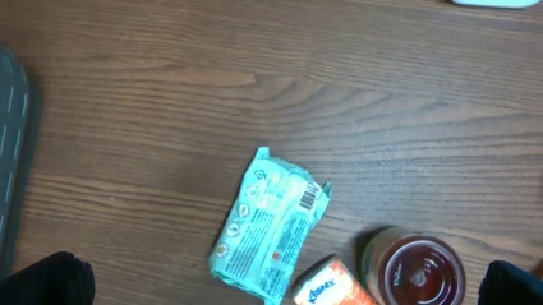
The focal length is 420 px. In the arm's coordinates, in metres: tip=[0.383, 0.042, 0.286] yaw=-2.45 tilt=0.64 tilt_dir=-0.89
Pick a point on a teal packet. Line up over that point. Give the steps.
Teal packet: at (282, 200)
Going straight down, the gripper lands at: (278, 228)
Offset right in the image ≈ 0.004 m
Offset up in the image ≈ 0.023 m
Image right, in the arm's axes = (cos(yaw), sin(yaw)) = (cos(-2.45), sin(-2.45)) = (-0.770, -0.638)
Image up, in the arm's axes = (-sin(yaw), cos(yaw)) = (0.638, -0.770)
Move = offset right × image right + offset up × image up = 0.004 × (-0.770, -0.638) + 0.023 × (0.638, -0.770) = (0.012, -0.020) m
Target = tip + move = (0.383, 0.042) + (0.012, -0.020) = (0.395, 0.022) m
Length of the move = √(0.012² + (-0.020)²) = 0.023 m
Lined up before moving (within 0.02 m)? 0.023 ≥ 0.02, so no
